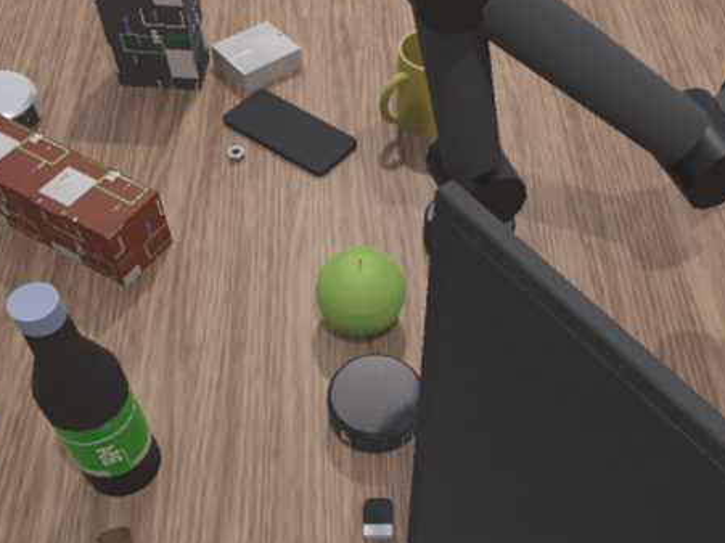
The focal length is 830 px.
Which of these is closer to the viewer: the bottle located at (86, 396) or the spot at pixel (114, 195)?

the bottle located at (86, 396)

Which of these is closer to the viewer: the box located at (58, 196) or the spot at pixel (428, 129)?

the box located at (58, 196)

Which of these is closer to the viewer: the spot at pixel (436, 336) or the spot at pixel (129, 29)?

the spot at pixel (436, 336)

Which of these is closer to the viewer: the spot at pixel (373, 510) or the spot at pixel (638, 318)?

the spot at pixel (373, 510)

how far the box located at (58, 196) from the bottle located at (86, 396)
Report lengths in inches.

11.2 inches

